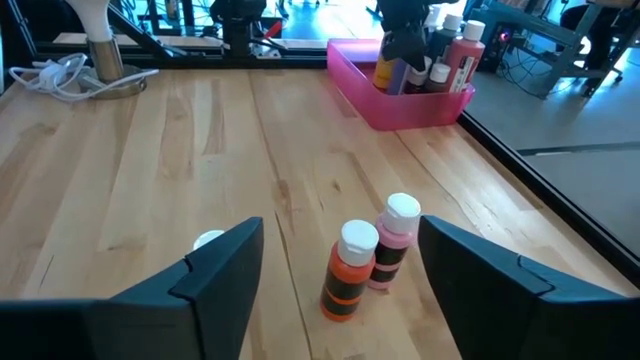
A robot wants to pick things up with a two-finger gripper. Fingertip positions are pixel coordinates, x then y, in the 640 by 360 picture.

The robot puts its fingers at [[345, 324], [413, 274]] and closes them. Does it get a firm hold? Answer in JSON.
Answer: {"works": false, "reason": "misses"}

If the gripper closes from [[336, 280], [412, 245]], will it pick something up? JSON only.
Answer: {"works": false, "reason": "blocked"}

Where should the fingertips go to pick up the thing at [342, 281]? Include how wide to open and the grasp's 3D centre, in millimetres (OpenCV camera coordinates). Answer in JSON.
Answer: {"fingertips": [[316, 250], [386, 274]], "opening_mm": 55, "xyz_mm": [25, 63, 244]}

